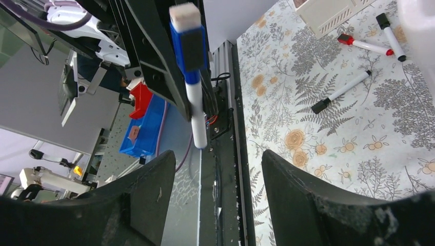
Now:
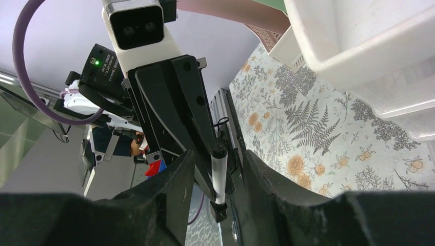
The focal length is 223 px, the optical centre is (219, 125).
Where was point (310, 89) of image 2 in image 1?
[330, 62]
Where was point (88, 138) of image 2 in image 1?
[71, 64]
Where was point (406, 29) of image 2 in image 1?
out of view
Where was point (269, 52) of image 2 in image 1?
[297, 7]
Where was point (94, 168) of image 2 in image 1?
[75, 99]
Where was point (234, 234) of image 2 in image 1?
[214, 192]
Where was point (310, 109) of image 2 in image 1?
[325, 84]
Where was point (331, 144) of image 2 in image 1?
[340, 126]
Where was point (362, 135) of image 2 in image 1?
[378, 123]
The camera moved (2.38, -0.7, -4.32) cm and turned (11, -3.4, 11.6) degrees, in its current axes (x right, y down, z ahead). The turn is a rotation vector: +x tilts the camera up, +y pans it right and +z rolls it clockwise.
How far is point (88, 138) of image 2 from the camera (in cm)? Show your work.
Same point in image 1: (71, 64)
Lens distortion: small
With the camera's turn undone = (71, 64) rotated by (-11, 3.4, -11.6) degrees = (88, 137)
Shift in y = 137 - 138 = -1 px, too small to triangulate
Estimated depth ≈ 83.1 cm
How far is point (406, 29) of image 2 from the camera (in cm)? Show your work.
Same point in image 1: out of view, so can't triangulate
Estimated depth ≈ 11.3 cm
